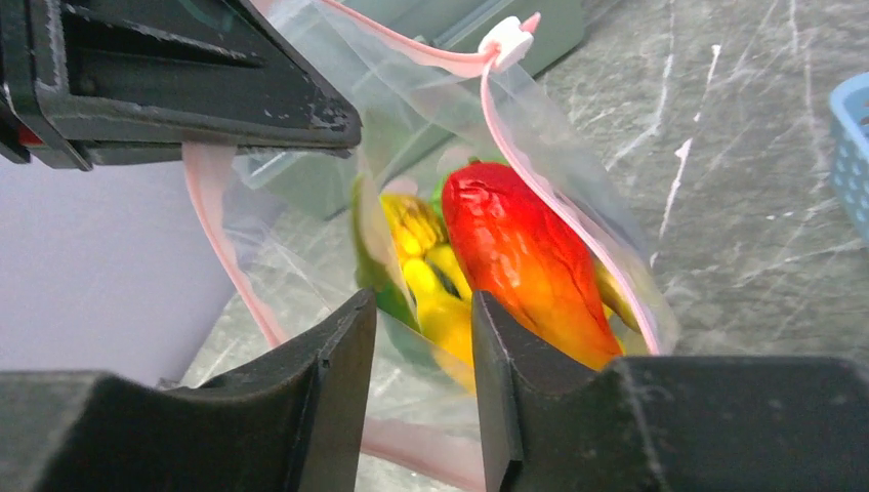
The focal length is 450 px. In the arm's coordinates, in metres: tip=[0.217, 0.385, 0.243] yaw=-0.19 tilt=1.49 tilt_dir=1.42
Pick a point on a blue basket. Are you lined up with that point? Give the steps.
Blue basket: pixel (849, 161)
Where the gripper would land if it went straight down: (601, 431)
Offset right in the image: about 0.187 m
Offset up in the image: about 0.123 m
Image right, in the arm's axes = (cos(yaw), sin(yaw)) = (cos(-0.19), sin(-0.19)) = (0.982, -0.189)
Image up, in the arm's axes = (-sin(yaw), cos(yaw)) = (0.189, 0.982)
Move = offset right * image right + offset up * image up = 0.187 * (0.982, -0.189) + 0.123 * (0.189, 0.982) = (0.207, 0.085) m
Goal = tip + move = (0.217, 0.385) + (0.207, 0.085) = (0.424, 0.470) m
Length of the move = sqrt(0.207^2 + 0.085^2) = 0.224 m
Lined up (within 0.02 m)? 0.224 >= 0.02, so no
